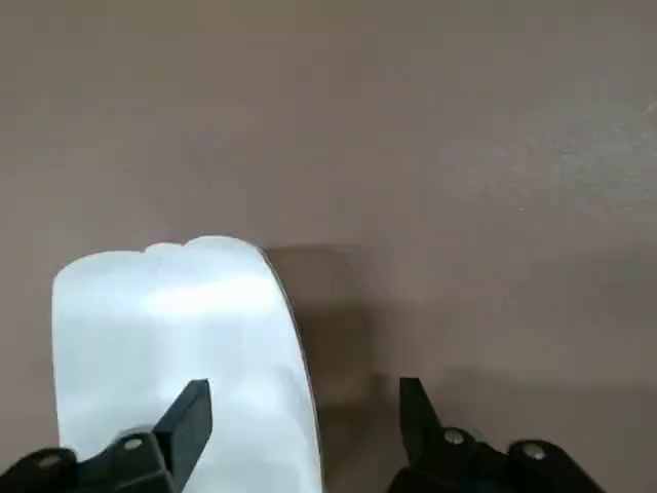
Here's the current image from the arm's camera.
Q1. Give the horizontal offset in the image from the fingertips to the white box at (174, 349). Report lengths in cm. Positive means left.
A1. 5.8

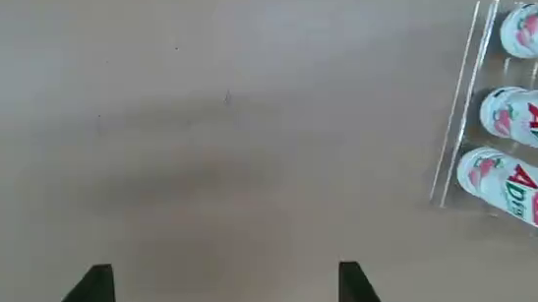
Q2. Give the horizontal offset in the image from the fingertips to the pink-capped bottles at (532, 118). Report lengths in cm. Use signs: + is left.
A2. -31.6

